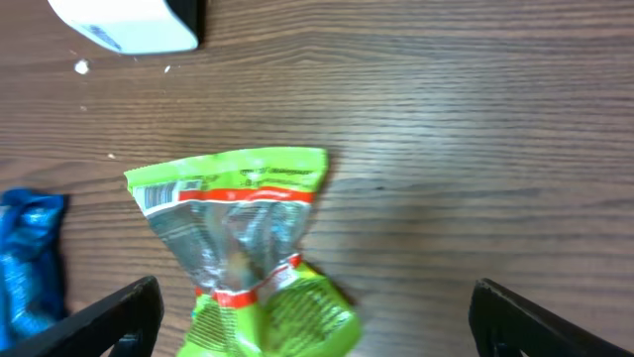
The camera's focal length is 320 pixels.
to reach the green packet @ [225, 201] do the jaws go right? No.
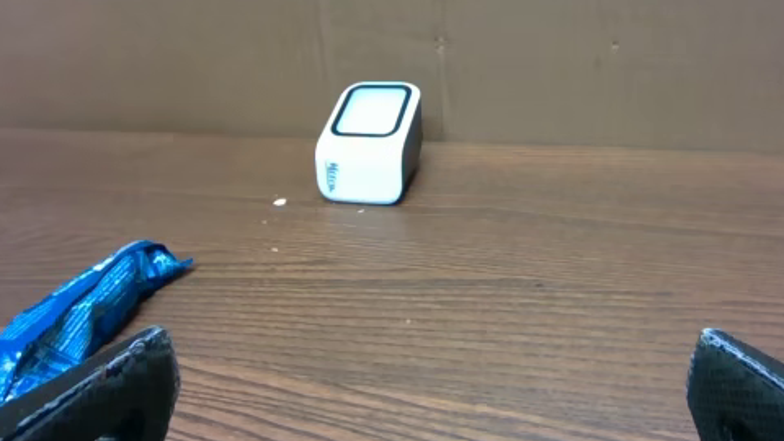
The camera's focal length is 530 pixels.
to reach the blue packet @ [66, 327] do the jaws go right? No.
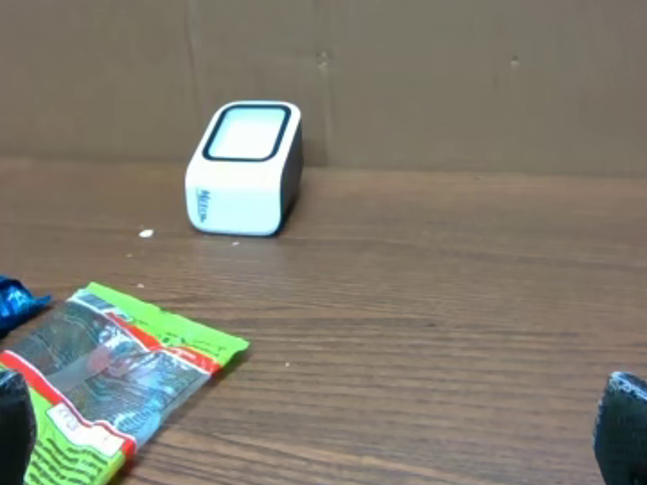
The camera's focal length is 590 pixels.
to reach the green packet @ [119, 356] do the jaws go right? No.
